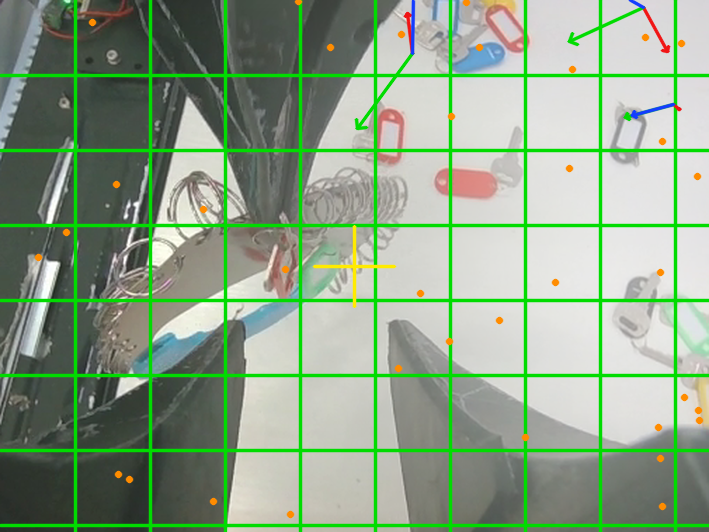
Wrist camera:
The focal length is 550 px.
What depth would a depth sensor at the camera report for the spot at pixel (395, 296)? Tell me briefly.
40.2 cm, roughly.
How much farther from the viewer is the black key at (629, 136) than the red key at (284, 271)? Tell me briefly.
by 23.3 cm
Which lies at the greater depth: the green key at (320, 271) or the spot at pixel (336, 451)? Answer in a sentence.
That's the spot at pixel (336, 451).
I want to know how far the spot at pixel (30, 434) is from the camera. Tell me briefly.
35.3 cm.
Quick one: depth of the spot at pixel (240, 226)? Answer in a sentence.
I'd estimate 18.8 cm.
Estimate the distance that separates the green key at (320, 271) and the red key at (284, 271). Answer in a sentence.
I get 3.1 cm.
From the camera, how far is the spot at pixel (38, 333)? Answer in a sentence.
The camera is 37.1 cm from the spot at pixel (38, 333).
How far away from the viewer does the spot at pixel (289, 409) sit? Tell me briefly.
37.4 cm.
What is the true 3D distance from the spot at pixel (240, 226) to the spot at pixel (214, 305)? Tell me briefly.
About 21.5 cm, straight-line.
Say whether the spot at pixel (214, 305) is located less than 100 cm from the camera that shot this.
Yes
